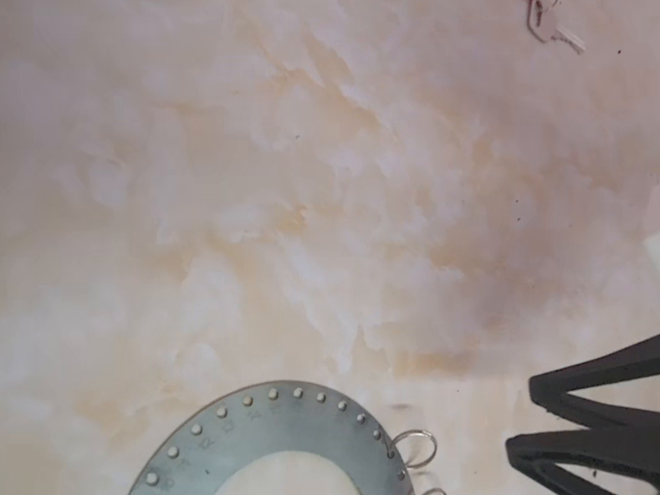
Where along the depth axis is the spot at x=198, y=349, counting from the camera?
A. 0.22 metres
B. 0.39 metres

A. 0.22 metres

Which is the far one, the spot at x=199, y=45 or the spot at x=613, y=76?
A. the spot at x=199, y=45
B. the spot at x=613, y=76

B. the spot at x=613, y=76

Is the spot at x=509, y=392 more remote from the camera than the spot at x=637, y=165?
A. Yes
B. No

B. No

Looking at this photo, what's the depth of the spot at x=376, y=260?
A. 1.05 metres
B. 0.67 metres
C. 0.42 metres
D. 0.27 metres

D. 0.27 metres

